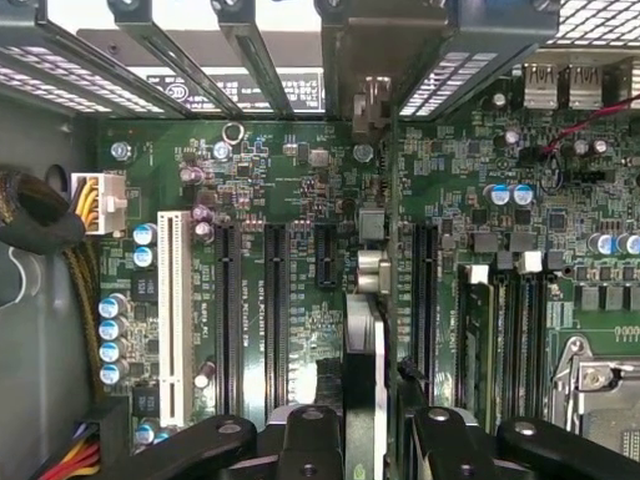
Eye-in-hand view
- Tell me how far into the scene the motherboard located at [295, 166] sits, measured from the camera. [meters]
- Looks like 0.205 m.
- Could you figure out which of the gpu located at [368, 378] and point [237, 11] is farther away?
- It would be the gpu located at [368, 378].
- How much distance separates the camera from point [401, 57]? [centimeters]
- The camera is 11.7 cm from point [401, 57].
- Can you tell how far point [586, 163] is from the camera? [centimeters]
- Somewhere near 20.0 cm.
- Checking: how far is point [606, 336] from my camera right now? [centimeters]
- The depth is 20.6 cm.
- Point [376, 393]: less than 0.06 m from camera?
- No.
